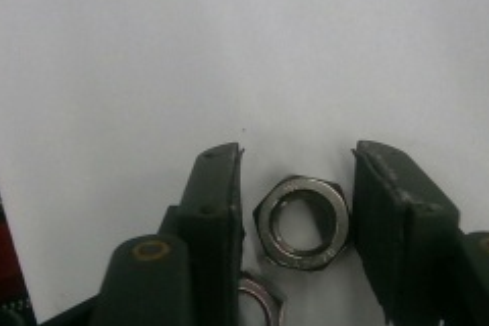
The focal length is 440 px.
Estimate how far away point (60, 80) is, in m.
0.123
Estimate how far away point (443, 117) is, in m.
0.110
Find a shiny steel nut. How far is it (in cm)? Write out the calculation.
Location: (312, 190)
Edges: (255, 223), (349, 223)
Apparent size = 349 - 255 = 94 px
Actual size: about 2.2 cm
Distance = focal length * actual size / apparent size = 440 * 2.2 / 94 = 10.3 cm
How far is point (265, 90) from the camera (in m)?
0.115
